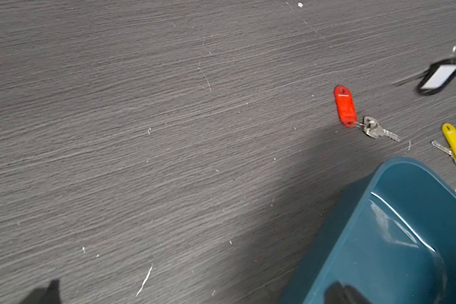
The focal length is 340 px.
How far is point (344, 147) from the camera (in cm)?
39.7
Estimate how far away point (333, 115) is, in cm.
41.0
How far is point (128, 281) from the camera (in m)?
0.287
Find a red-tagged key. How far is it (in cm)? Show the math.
Position in the image: (342, 96)
Endpoints: (341, 86), (350, 127)
Size in the image = √((350 - 341)² + (127 - 86)²) = 42 px
Real size ≈ 5.0 cm
Distance from the camera = focal length × real size / size in the image = 340 × 5.0 / 42 = 40.5 cm
